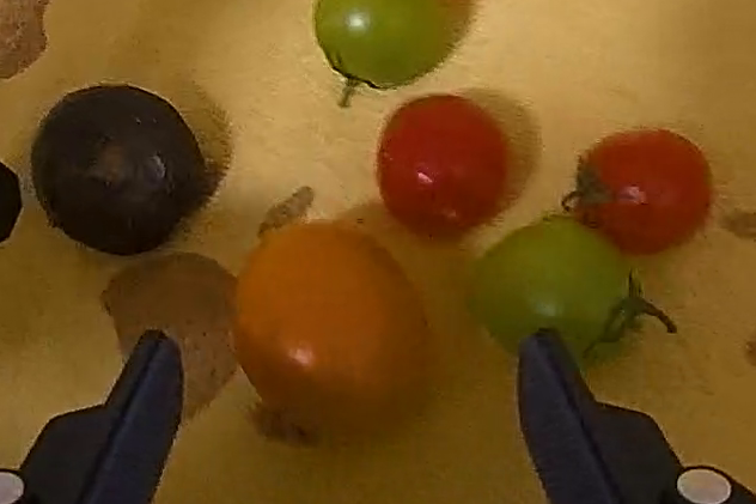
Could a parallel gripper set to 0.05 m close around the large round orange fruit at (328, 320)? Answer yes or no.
yes
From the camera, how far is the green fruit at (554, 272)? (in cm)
12.1 cm
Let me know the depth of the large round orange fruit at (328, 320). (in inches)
4.7 in
